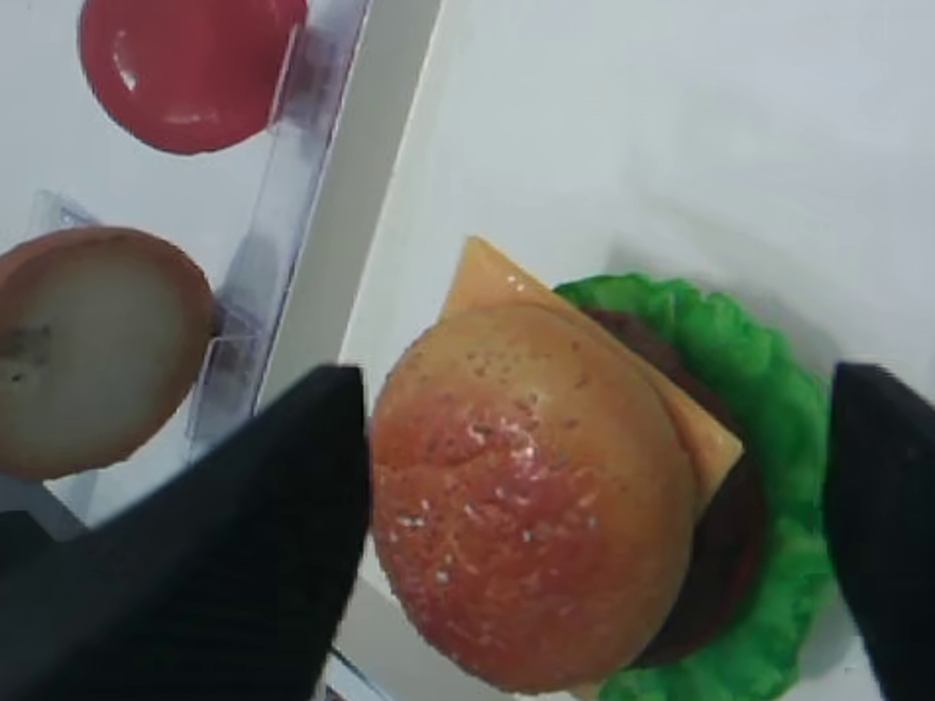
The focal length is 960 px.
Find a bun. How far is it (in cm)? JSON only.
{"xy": [539, 489], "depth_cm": 19.3}
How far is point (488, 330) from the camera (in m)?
0.219
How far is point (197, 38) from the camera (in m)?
0.320
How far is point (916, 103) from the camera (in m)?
0.251
